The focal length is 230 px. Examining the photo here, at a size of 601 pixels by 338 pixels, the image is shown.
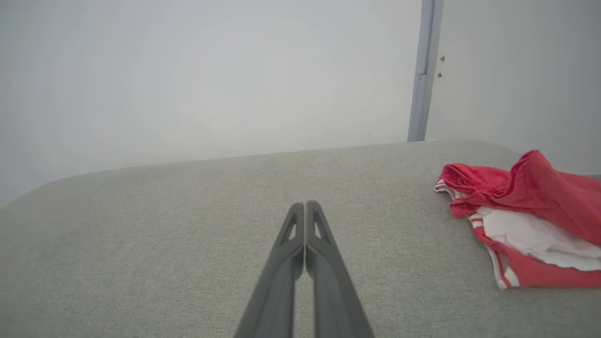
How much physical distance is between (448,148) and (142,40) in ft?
2.37

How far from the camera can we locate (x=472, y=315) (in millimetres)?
173

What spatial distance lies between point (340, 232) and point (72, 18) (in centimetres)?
77.8

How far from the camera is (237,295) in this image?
0.22m

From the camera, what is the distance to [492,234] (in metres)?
0.21

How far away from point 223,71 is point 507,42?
71.5 cm

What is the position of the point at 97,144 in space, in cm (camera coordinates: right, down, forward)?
(-62.1, -7.2, 68.7)

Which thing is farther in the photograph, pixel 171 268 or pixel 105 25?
pixel 105 25

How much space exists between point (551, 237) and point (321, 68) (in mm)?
526

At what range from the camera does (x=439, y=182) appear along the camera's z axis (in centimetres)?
29.9

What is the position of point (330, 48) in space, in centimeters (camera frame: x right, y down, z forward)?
(7.4, -29.2, 55.8)

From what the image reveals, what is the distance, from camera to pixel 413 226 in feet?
0.82

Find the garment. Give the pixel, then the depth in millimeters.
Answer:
[526,216], 213 millimeters

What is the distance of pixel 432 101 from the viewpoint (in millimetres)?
625

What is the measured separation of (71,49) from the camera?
55.4 centimetres

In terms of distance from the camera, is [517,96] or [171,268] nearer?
[171,268]

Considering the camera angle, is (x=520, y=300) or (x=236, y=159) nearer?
(x=520, y=300)

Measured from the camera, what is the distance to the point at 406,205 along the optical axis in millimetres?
280
